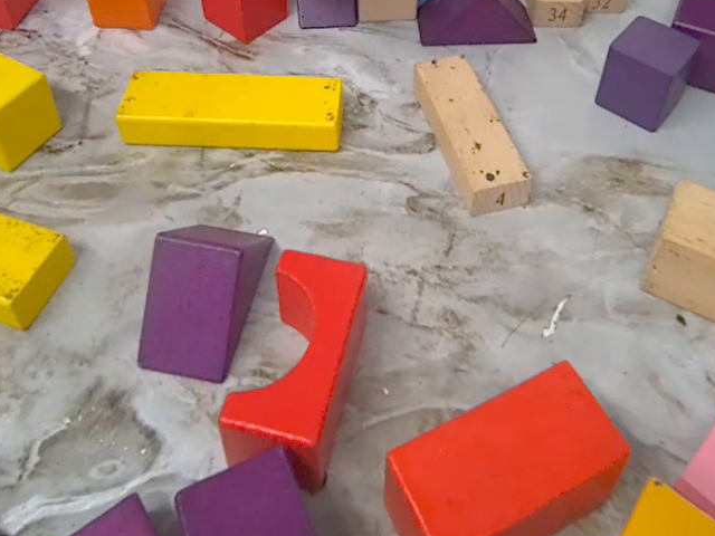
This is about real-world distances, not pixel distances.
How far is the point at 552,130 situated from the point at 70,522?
0.223 metres

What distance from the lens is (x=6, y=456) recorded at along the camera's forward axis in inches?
9.38

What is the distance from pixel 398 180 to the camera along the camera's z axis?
300mm

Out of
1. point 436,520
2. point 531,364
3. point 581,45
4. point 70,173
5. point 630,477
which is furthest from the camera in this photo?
point 581,45

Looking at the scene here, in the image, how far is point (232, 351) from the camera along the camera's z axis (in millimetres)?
254

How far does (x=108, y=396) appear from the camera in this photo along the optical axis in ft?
0.814

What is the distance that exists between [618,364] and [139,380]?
0.510 feet

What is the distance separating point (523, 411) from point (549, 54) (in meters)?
0.196

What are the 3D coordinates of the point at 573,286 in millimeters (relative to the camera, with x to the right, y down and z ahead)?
(78, 5, 270)

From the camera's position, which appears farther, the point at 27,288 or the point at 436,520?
the point at 27,288

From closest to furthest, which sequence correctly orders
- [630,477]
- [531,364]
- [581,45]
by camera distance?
[630,477] → [531,364] → [581,45]

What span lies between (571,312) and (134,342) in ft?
0.486

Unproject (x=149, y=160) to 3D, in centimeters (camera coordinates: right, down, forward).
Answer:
(-8.4, -4.3, 30.7)

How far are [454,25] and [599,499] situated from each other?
20.9 cm

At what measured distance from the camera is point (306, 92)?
0.309m

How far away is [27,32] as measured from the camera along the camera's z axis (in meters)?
0.356

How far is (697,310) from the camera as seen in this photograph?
260 mm

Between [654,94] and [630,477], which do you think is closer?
[630,477]

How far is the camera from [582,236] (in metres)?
0.284

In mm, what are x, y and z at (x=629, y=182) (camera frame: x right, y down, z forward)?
(111, -34, 300)

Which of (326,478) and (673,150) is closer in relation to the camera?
(326,478)

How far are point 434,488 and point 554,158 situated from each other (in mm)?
157

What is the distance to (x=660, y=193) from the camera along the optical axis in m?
0.296
